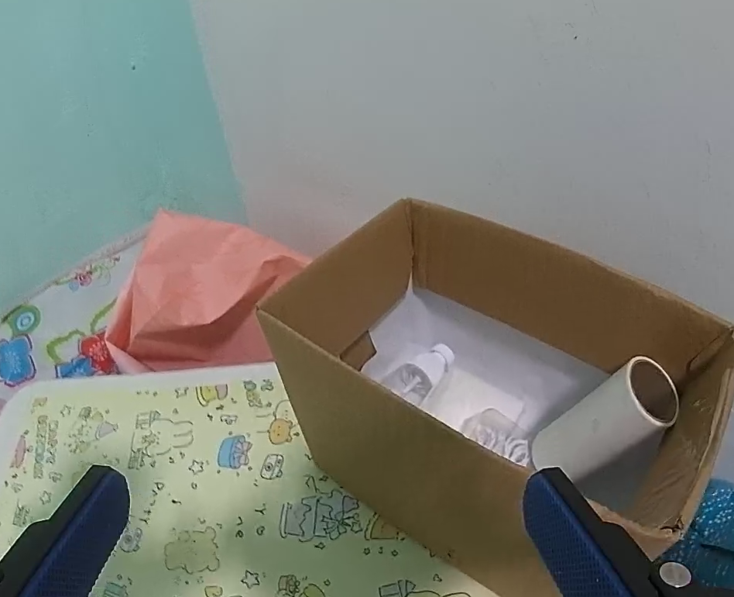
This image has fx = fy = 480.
Where along the depth axis is the spot at (338,139), counting from the camera (millimeters)? Number only. Answer: 448
What's the distance from my viewpoint to the spot at (356,323) (millimeters)? Number only. Answer: 321
Depth of the spot at (181,489) from the viewer (millimeters)? Number only. Answer: 340
Please compare the spot at (578,85) and the spot at (267,452) and say which is nearer to the camera. Answer: spot at (578,85)
What depth would a depth sensor at the camera report for the spot at (546,47) (millimeters)? Number only. Answer: 279
Distance of the spot at (207,270) from the lens (millimeters)? Number only. Answer: 450
What's the length of the vector from the spot at (546,47) to the spot at (181,489) (millimeters)? Number only. Answer: 429
